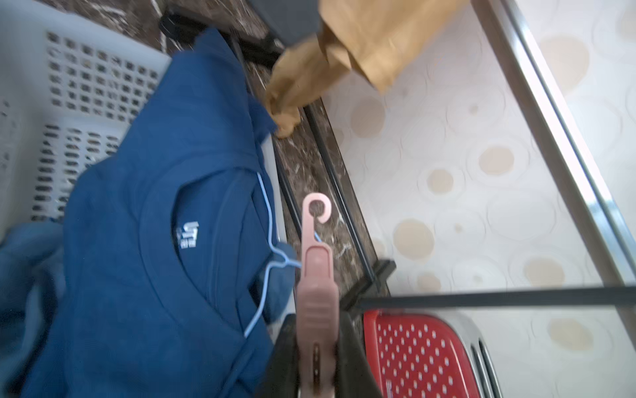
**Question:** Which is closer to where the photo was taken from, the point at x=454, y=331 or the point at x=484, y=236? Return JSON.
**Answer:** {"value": "point at x=454, y=331"}

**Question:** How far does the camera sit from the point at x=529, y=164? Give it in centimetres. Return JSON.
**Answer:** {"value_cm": 43.0}

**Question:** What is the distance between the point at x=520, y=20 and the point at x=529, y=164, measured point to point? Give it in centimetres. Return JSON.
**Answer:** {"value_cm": 24.1}

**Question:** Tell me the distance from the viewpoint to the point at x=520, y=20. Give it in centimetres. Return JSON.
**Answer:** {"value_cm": 39.5}

